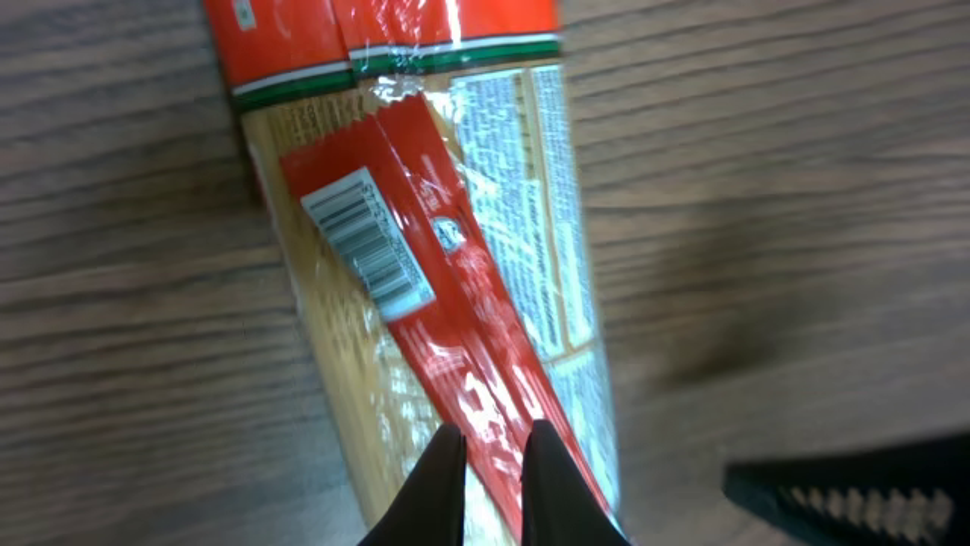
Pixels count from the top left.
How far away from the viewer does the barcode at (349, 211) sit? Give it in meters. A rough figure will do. about 0.11 m
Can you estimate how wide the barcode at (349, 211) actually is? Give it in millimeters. about 15 mm
